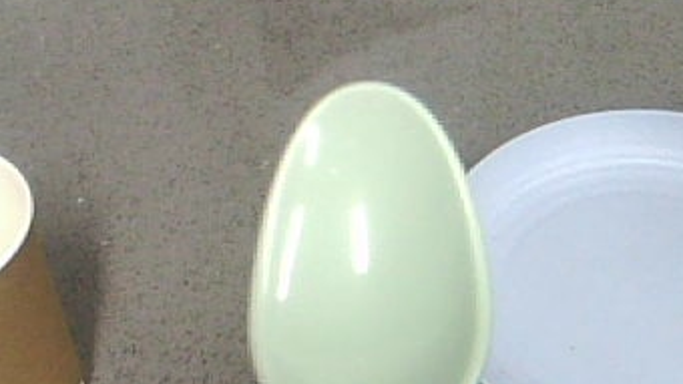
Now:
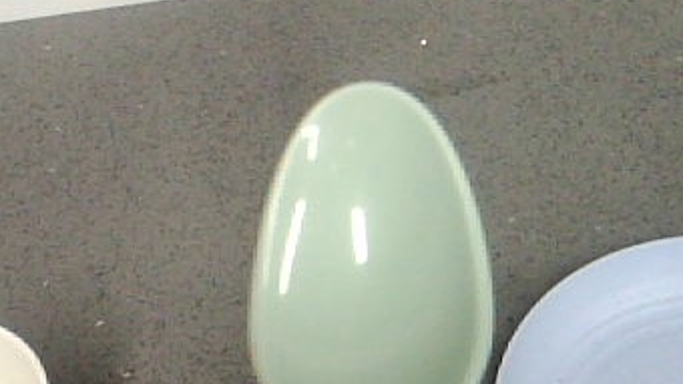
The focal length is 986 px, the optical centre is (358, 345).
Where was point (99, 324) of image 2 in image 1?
[80, 201]
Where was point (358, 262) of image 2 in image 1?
moved
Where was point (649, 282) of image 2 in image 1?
[575, 153]
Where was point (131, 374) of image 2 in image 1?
[109, 242]
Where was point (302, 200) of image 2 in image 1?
moved
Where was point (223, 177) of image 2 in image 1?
[194, 77]
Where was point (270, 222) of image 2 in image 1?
moved
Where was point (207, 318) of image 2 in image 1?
[178, 194]
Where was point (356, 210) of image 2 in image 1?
moved
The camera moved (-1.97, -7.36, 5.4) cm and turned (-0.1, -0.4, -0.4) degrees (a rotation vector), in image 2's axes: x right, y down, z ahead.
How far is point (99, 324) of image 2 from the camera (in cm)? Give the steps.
In image 1: (80, 201)
Lens distortion: small
Without the rotation = (80, 201) rotated by (0.1, 0.4, 0.4) degrees = (88, 198)
Disparity in y = 198 - 324 = -126 px
Pixels from centre = 198 - 345 = -147 px
Depth = (focal length * move down - pixels from centre * move ahead) / disparity = (986 * (-7.36) - (-147) * 5.4) / (-126) = (-7256.96 - (-793.8)) / (-126) = -6463.16 / (-126) = 51.3 cm
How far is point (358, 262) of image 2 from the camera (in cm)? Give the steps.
In image 1: it moved, so can't triangulate
Depth ~ 13.4 cm
